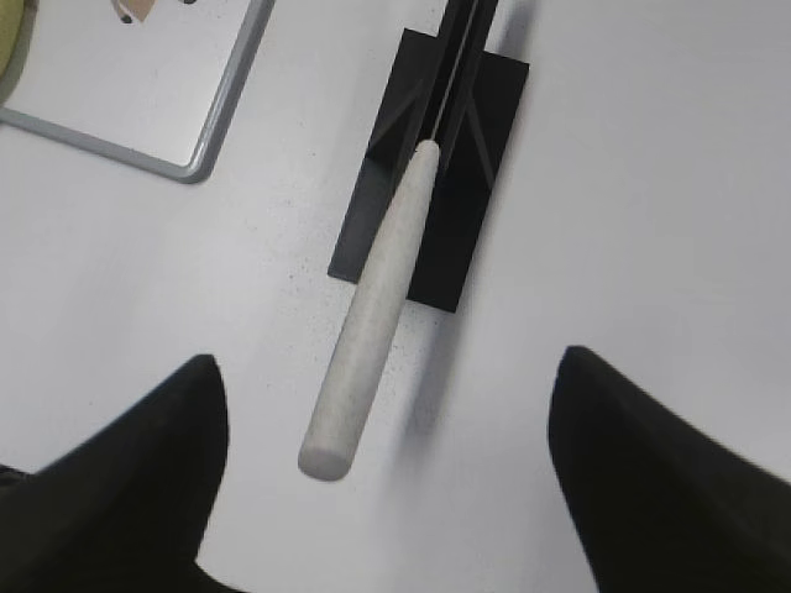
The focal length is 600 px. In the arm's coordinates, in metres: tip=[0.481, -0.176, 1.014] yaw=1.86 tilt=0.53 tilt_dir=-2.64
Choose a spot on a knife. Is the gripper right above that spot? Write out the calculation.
Knife: at (366, 319)
Spot straight below the gripper: (432, 353)
Offset right in the picture ≈ -0.018 m
Offset up in the picture ≈ 0.018 m
Picture right, in the arm's axes = (cos(yaw), sin(yaw)) = (cos(1.86), sin(1.86)) = (-0.285, 0.958)
Picture up, in the arm's axes = (-sin(yaw), cos(yaw)) = (-0.958, -0.285)
Move = offset right * picture right + offset up * picture up = -0.018 * (-0.285, 0.958) + 0.018 * (-0.958, -0.285) = (-0.012, -0.022) m
Target = tip + move = (0.481, -0.176) + (-0.012, -0.022) = (0.469, -0.198) m
Length of the move = sqrt((-0.012)^2 + (-0.022)^2) = 0.025 m
Lined up (within 0.02 m)? 0.025 >= 0.02, so no
